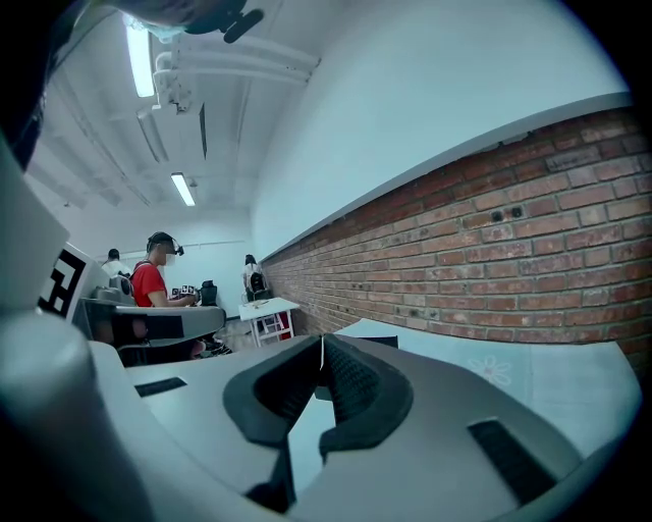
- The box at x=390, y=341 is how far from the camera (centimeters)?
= 48.8
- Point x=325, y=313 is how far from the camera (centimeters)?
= 132.4
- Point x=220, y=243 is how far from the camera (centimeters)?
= 346.6
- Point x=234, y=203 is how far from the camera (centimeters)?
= 352.6
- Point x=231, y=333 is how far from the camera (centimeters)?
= 264.6
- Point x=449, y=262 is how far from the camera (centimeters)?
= 49.9
